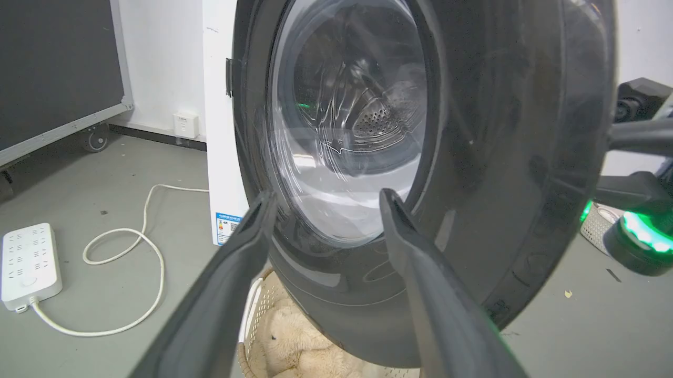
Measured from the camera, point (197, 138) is 113.0 centimetres away.
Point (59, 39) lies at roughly 72.3 centimetres from the camera.
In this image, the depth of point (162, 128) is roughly 113.6 centimetres.
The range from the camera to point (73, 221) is 70.0 centimetres.
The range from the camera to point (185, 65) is 98.9 centimetres.
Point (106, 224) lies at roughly 71.4 centimetres from the camera.
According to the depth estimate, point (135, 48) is 96.4 centimetres from the camera.
